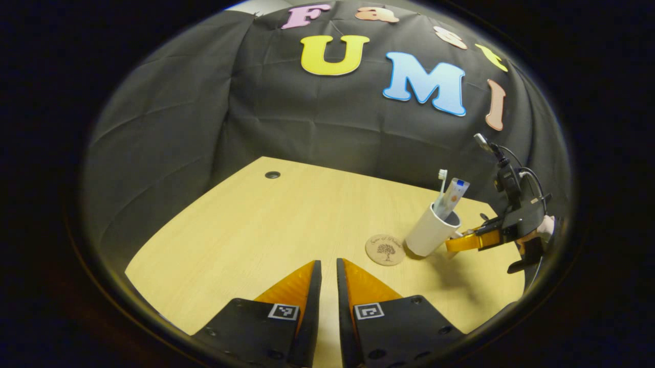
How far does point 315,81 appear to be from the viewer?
658 millimetres

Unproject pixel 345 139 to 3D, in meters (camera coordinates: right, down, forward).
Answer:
(0.084, -0.257, 0.747)

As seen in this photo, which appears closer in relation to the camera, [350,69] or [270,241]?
[270,241]

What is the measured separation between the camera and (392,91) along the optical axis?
59.2 cm

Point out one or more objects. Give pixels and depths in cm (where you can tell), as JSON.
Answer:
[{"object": "toothbrush", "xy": [442, 175]}, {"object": "light wooden table", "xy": [266, 230], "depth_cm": 37.9}, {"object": "round cork coaster", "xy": [384, 249], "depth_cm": 35.0}, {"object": "white cup", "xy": [427, 232], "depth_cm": 29.0}, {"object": "toothpaste tube", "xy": [453, 197], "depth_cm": 25.8}]

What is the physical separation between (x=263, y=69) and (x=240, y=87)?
0.197 metres

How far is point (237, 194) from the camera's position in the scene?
19.34 inches

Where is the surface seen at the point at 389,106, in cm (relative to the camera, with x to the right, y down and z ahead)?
(28.4, -42.2, 63.1)

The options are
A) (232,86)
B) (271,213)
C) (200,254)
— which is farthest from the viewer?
(232,86)

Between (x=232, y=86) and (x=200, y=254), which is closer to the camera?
(x=200, y=254)

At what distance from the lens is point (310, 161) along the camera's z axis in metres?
0.835

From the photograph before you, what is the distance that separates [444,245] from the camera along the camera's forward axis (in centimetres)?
35.8

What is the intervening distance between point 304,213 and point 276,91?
2.493 ft

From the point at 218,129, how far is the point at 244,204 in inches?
29.69

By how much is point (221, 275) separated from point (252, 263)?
0.080 m

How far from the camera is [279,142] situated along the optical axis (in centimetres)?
83.7

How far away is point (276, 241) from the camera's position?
353 mm

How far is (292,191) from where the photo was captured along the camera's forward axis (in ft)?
1.811
